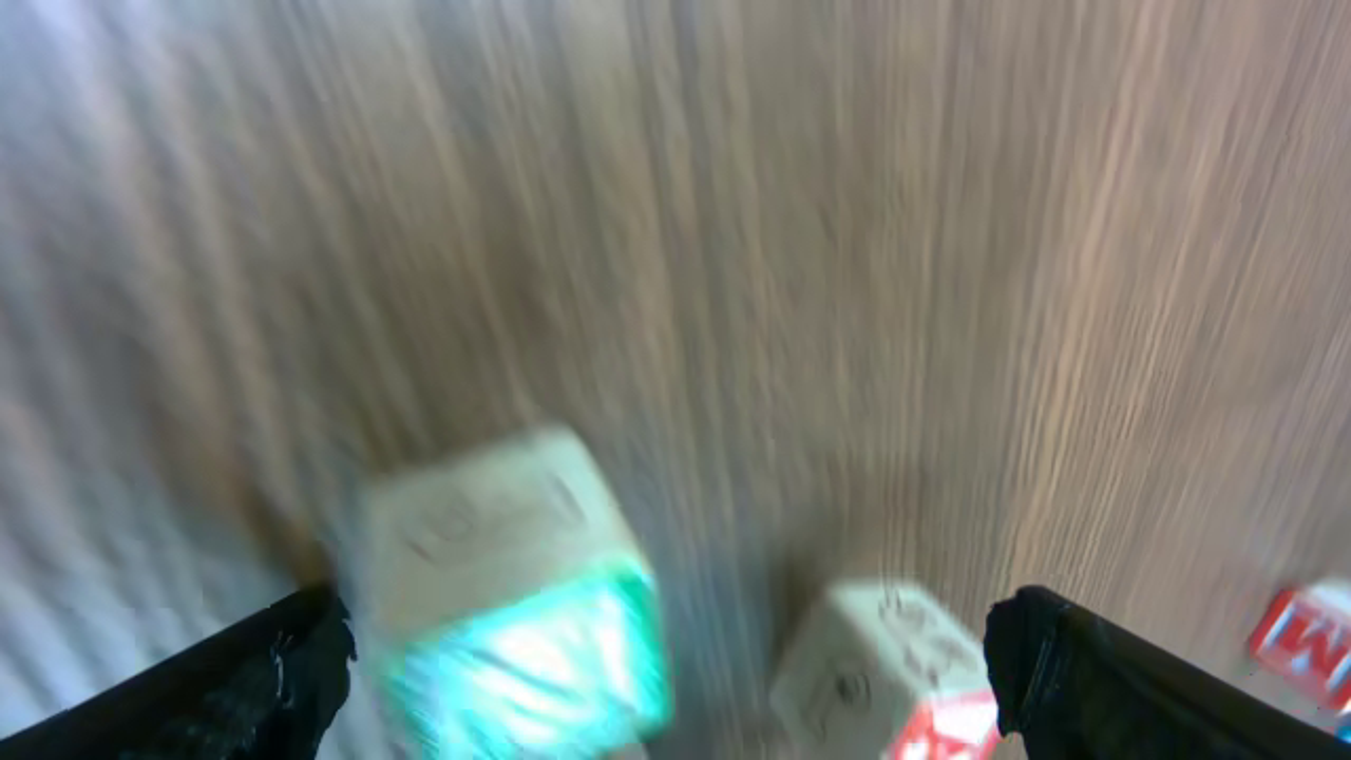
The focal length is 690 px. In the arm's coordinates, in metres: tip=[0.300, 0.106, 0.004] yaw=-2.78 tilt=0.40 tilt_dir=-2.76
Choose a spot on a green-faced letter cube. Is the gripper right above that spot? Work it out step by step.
Green-faced letter cube: at (509, 602)
Going straight down, the gripper lands at: (621, 535)
Gap right in the picture ≈ -0.022 m
Gap up in the picture ≈ 0.019 m (measured in the arm's xy plane; from this camera angle, the point appears below the landing spot)
Picture right, in the arm's axes = (cos(yaw), sin(yaw)) = (cos(-2.78), sin(-2.78)) = (-0.935, -0.354)
Picture up, in the arm's axes = (-sin(yaw), cos(yaw)) = (0.354, -0.935)
Move = gap right · picture right + gap up · picture up = -0.022 · (-0.935, -0.354) + 0.019 · (0.354, -0.935) = (0.027, -0.010) m
Goal = tip + move = (0.300, 0.106) + (0.027, -0.010) = (0.327, 0.096) m
Distance to move = √(0.027² + (-0.010)²) = 0.029 m
Lined up (within 0.02 m)? 0.029 ≥ 0.02, so no
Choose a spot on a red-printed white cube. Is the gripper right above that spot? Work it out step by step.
Red-printed white cube: at (877, 676)
Going straight down, the gripper lands at: (621, 535)
Gap right in the picture ≈ 0.039 m
Gap up in the picture ≈ -0.027 m
Picture right, in the arm's axes = (cos(yaw), sin(yaw)) = (cos(-2.78), sin(-2.78)) = (-0.935, -0.354)
Picture up, in the arm's axes = (-sin(yaw), cos(yaw)) = (0.354, -0.935)
Move = gap right · picture right + gap up · picture up = 0.039 · (-0.935, -0.354) + (-0.027) · (0.354, -0.935) = (-0.046, 0.011) m
Goal = tip + move = (0.300, 0.106) + (-0.046, 0.011) = (0.254, 0.117) m
Distance to move = √((-0.046)² + 0.011²) = 0.047 m
Lined up (within 0.02 m)? 0.047 ≥ 0.02, so no
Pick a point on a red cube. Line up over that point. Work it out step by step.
Red cube: at (1309, 636)
Going straight down, the gripper lands at: (621, 535)
Gap right in the picture ≈ 0.246 m
Gap up in the picture ≈ -0.109 m
Picture right, in the arm's axes = (cos(yaw), sin(yaw)) = (cos(-2.78), sin(-2.78)) = (-0.935, -0.354)
Picture up, in the arm's axes = (-sin(yaw), cos(yaw)) = (0.354, -0.935)
Move = gap right · picture right + gap up · picture up = 0.246 · (-0.935, -0.354) + (-0.109) · (0.354, -0.935) = (-0.269, 0.015) m
Goal = tip + move = (0.300, 0.106) + (-0.269, 0.015) = (0.031, 0.121) m
Distance to move = √((-0.269)² + 0.015²) = 0.269 m
Already lined up (within 0.02 m)? 0.269 ≥ 0.02, so no
